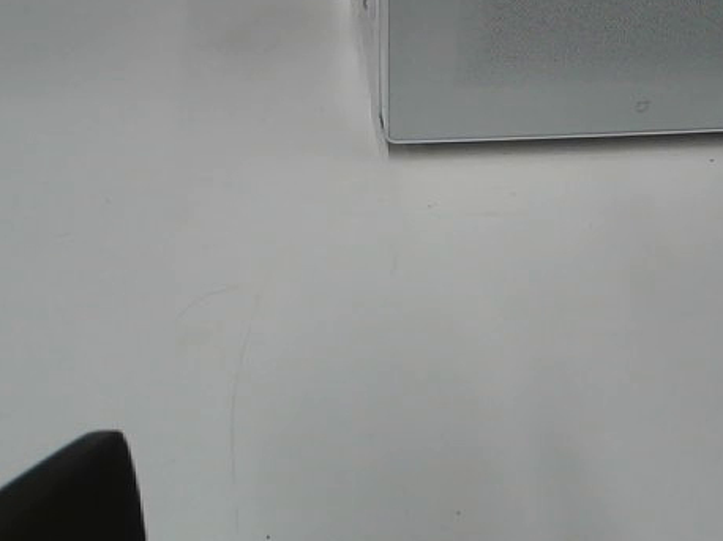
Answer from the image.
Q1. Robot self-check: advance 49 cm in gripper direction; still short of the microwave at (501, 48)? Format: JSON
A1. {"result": false}

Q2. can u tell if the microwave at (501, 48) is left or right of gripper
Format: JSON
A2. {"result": "right"}

